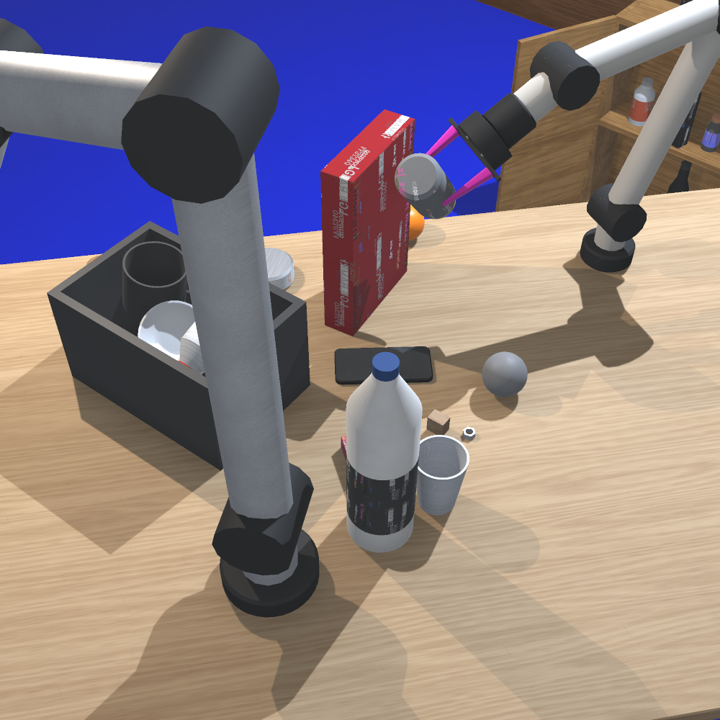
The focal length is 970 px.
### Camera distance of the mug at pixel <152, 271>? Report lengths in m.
1.42

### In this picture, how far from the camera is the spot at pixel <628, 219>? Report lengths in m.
1.56

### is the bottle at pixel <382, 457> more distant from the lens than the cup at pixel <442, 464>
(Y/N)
N.

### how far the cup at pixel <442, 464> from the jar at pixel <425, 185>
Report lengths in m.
0.38

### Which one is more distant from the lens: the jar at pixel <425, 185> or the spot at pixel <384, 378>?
jar at pixel <425, 185>

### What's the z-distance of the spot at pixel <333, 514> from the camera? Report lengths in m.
1.29

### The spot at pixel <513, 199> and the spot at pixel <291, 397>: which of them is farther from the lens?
spot at pixel <513, 199>

